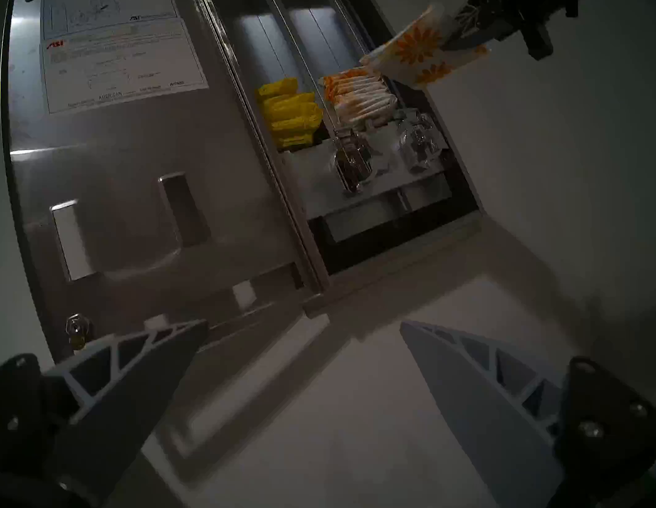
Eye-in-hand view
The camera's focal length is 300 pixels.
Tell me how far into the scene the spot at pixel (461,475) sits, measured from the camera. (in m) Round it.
Approximately 0.45 m.
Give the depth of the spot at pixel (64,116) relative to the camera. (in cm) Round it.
Maybe 28 cm.
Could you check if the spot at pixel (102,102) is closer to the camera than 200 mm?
No.
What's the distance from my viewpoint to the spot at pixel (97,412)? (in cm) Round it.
Approximately 6 cm.
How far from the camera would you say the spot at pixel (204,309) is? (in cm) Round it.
Close to 38 cm.
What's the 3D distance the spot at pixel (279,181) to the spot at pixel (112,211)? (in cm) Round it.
20 cm
